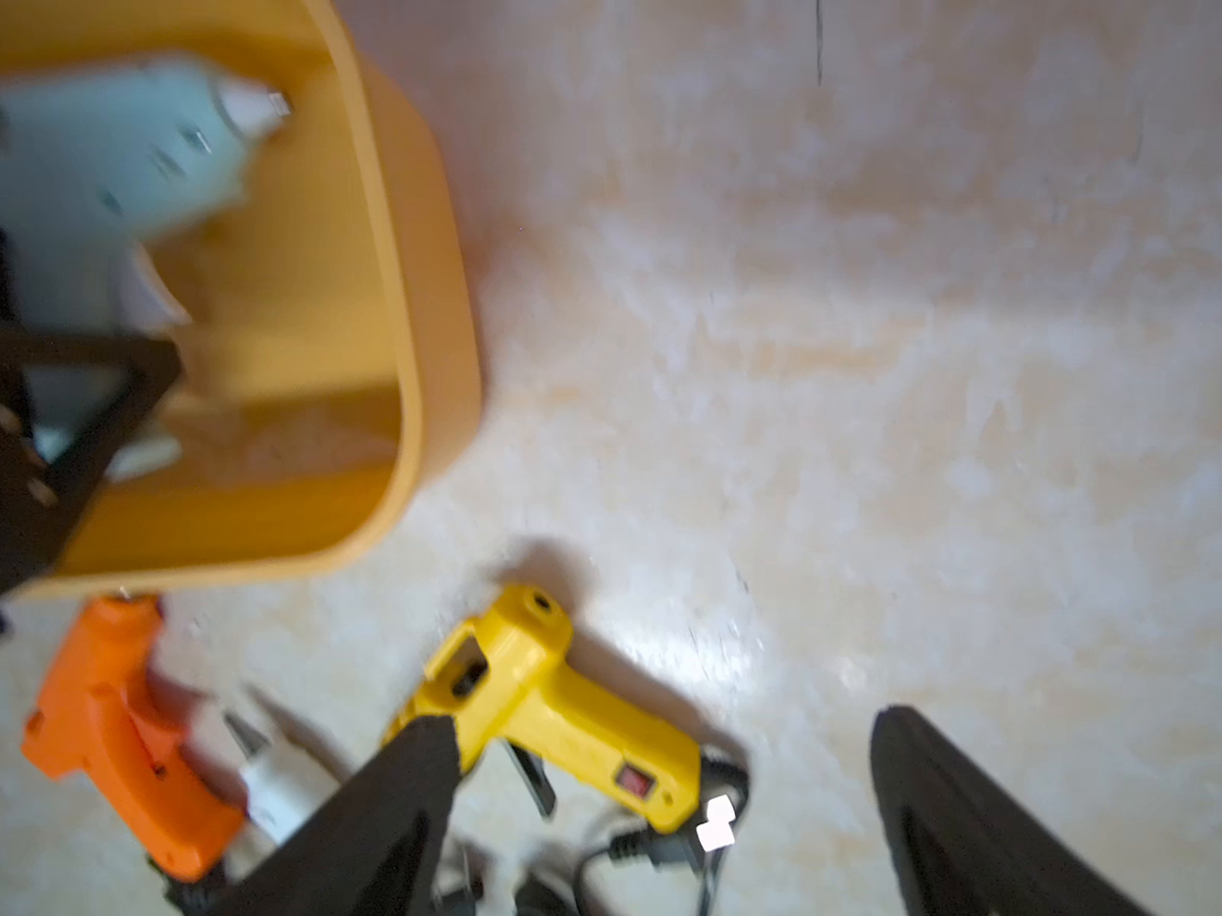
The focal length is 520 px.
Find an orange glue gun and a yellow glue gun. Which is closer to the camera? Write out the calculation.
Orange glue gun: at (97, 729), depth ≈ 24.0 cm
Yellow glue gun: at (500, 681), depth ≈ 20.1 cm
Compare the depths: 20.1 < 24.0
Closer to the camera: yellow glue gun
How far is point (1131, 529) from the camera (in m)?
0.190
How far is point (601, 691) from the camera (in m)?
0.221
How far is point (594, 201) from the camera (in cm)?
19.5
